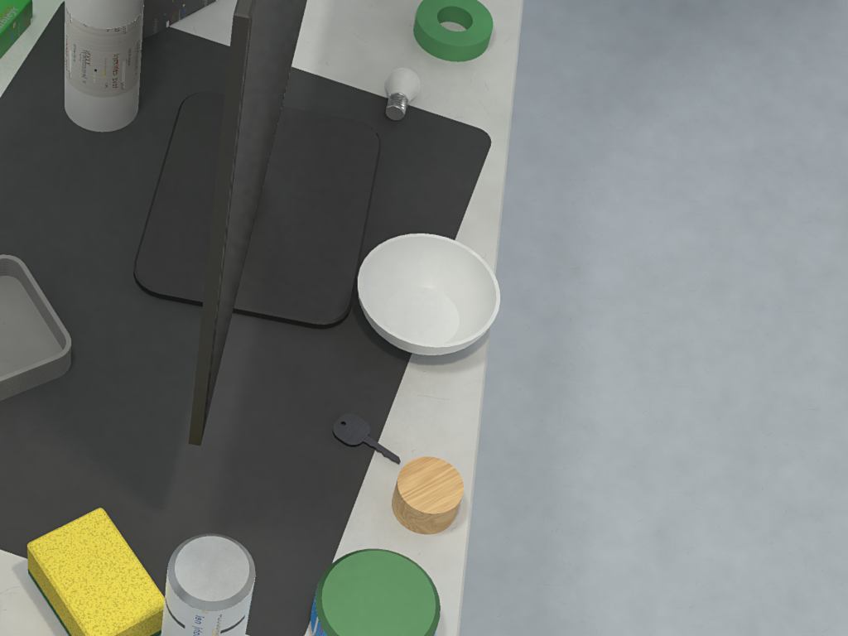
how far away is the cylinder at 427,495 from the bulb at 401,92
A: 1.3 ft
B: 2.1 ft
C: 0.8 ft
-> A
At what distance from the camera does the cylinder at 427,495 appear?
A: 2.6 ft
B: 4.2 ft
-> B
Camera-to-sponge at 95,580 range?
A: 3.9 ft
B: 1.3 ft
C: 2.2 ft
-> A
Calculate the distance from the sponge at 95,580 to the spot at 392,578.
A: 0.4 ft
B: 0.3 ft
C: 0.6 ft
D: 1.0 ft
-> C
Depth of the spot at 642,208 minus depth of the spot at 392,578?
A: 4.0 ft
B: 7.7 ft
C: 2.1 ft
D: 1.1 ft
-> A
